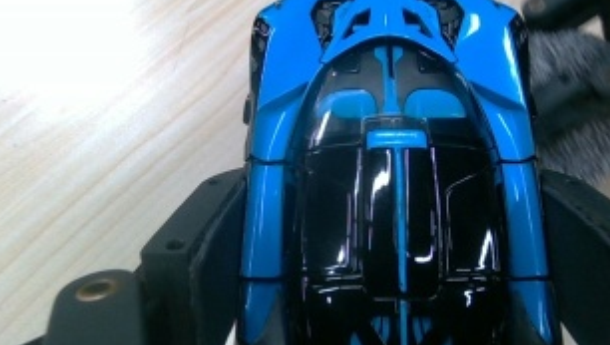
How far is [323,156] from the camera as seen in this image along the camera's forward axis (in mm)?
81

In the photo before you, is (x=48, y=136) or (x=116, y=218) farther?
(x=48, y=136)

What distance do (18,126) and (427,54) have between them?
233mm

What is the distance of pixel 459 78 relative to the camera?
0.281 feet

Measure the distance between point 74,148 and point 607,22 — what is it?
251 mm

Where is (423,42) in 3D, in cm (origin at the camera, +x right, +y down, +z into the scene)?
(2.5, -2.7, 8.8)

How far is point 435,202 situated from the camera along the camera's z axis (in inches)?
2.94

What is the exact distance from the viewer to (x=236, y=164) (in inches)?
9.06

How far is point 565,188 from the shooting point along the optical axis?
0.076 meters

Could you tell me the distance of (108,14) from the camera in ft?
0.934

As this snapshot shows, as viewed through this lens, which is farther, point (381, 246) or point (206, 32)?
point (206, 32)

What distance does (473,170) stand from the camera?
0.251 feet

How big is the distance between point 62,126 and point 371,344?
227 millimetres

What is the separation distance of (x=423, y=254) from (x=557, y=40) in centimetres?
11.3

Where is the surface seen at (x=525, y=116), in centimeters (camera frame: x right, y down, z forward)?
(4.4, -1.1, 8.2)

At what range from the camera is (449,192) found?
75 millimetres

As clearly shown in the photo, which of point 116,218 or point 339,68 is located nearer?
point 339,68

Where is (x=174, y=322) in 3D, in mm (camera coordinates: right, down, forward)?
(-20, 23, 68)

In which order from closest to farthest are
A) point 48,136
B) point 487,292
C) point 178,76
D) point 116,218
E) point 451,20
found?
point 487,292
point 451,20
point 116,218
point 48,136
point 178,76

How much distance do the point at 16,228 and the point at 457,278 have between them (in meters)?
0.213

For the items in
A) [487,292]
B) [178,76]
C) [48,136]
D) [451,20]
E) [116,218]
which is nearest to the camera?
[487,292]

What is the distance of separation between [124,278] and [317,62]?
5.4cm

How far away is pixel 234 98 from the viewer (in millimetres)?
253
